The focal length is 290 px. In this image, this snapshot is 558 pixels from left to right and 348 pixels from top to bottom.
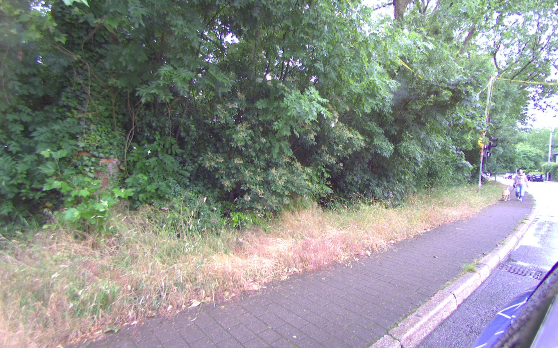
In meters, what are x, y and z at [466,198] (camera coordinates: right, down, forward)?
(6.51, 0.92, 9.84)

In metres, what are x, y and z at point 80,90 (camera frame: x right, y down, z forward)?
(-2.54, -1.01, 3.77)

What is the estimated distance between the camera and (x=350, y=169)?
7.63 metres

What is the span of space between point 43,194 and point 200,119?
230cm

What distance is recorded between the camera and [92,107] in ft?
12.8

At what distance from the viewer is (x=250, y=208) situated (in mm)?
5231

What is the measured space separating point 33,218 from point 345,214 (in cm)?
558

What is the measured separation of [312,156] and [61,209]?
444 cm

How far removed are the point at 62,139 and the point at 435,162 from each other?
40.3 feet

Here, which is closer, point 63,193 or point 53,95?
point 63,193

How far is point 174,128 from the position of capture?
15.3 ft

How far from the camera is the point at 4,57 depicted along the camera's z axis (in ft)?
9.26

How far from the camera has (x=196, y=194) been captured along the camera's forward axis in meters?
4.80

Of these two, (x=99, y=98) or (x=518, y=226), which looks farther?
(x=518, y=226)

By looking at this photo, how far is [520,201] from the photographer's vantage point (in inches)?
543

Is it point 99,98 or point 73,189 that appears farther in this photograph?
point 99,98

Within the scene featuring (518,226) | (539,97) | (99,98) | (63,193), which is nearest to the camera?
(63,193)

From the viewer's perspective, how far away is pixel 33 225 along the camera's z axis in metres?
3.58

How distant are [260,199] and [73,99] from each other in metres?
3.08

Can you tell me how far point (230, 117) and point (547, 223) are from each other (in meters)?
10.0

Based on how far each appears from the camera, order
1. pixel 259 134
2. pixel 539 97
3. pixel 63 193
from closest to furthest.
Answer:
pixel 63 193 → pixel 259 134 → pixel 539 97

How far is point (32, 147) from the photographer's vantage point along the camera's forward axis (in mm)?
3486

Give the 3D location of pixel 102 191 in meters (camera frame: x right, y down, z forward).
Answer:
(-2.19, 0.26, 3.66)
